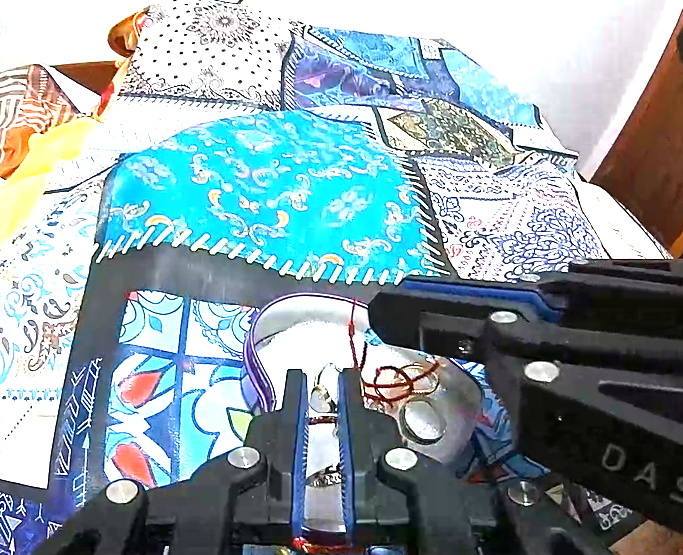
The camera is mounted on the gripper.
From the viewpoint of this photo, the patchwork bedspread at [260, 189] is twenty-five centimetres away.
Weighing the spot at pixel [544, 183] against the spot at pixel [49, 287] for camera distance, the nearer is the spot at pixel [49, 287].
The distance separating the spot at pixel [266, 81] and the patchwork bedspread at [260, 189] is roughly thirty-one centimetres.
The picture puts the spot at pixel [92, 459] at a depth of twelve centimetres.
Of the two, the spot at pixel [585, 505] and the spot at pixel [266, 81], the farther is the spot at pixel [266, 81].
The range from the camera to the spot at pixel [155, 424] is fourteen centimetres.
